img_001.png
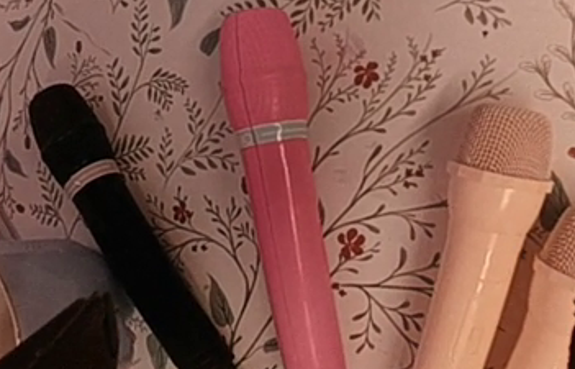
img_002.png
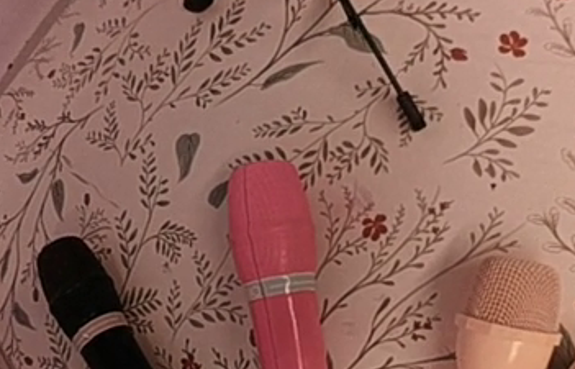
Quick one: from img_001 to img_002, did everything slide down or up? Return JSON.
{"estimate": "down"}

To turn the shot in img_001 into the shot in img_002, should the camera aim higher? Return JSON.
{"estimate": "yes"}

